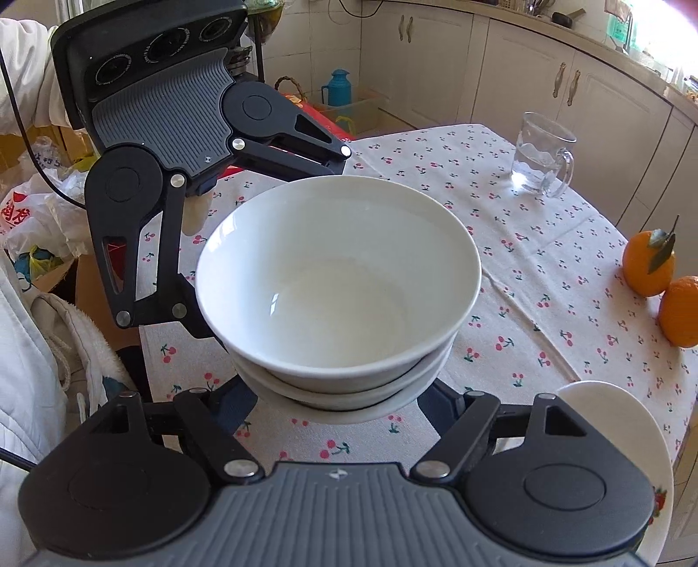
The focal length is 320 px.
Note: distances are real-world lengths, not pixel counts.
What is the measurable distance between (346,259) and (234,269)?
0.05 meters

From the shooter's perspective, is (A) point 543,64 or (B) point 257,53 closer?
(A) point 543,64

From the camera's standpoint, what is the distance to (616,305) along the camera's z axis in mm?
261

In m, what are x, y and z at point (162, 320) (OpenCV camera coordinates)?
(-0.077, 0.009, 0.128)

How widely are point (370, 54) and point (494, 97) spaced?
0.85 metres

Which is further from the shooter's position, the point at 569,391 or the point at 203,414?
the point at 569,391

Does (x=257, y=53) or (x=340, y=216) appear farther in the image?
(x=257, y=53)

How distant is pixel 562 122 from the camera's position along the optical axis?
0.80 meters

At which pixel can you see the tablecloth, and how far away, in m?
(545, 261), 0.293 m

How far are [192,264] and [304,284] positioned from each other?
0.592 ft

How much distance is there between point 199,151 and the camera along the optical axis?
0.444 feet

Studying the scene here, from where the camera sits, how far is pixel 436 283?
0.407 feet

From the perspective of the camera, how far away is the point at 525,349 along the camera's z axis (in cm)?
23.3

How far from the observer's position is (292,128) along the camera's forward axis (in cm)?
16.1

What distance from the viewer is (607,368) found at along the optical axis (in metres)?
0.22

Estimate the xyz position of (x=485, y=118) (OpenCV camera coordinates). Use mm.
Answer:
(603, -740, 1079)

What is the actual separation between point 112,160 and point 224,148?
0.06 m

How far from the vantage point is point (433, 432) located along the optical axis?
196 mm
